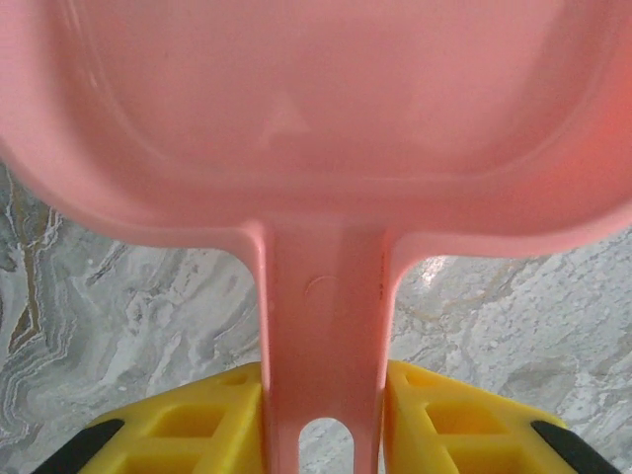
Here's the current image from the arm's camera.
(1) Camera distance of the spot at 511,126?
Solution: About 3.8 inches.
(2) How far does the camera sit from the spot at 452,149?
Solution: About 3.9 inches.
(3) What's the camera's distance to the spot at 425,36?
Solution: About 3.6 inches.
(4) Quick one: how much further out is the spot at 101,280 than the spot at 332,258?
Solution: About 1.9 inches.
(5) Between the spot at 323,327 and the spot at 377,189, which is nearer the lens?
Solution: The spot at 323,327.
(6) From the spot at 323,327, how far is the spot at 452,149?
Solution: About 2.2 inches.
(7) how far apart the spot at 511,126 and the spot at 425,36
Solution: About 1.2 inches.
